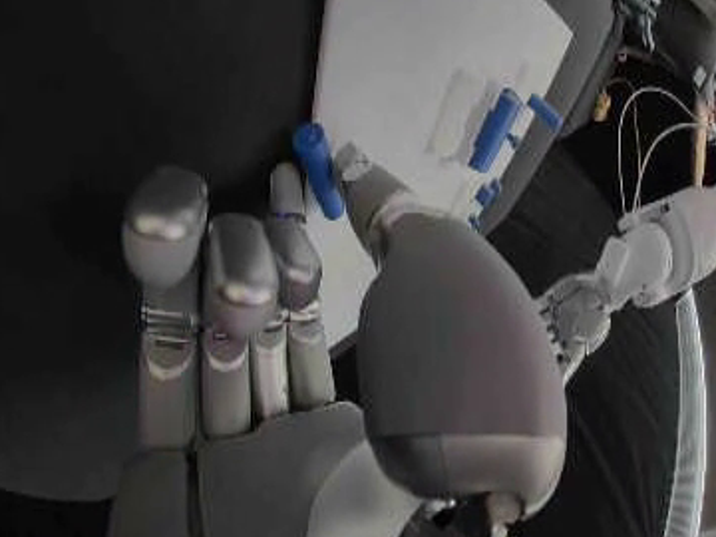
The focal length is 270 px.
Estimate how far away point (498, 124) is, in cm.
17.9
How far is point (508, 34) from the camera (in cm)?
16.0
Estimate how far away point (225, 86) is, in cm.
9.4
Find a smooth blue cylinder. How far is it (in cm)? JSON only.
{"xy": [311, 148], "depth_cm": 11.9}
